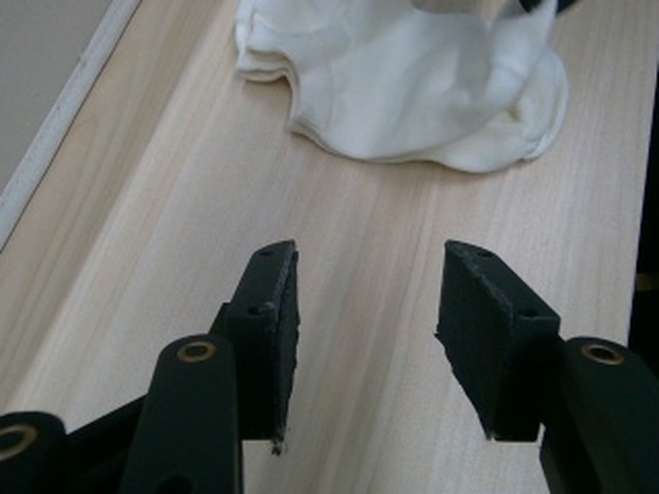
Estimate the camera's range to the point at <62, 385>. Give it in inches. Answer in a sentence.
Seen from the camera, the point at <62, 385> lies at a depth of 6.4 in.
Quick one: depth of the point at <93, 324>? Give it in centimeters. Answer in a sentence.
Along the camera's viewing axis, the point at <93, 324> is 17.0 cm out.
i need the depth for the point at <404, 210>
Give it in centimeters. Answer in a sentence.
The camera sees the point at <404, 210> at a depth of 18.2 cm.
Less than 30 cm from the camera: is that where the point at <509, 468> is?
yes
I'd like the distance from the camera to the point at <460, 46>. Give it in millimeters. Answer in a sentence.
The depth of the point at <460, 46> is 206 mm.
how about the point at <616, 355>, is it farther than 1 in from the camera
yes
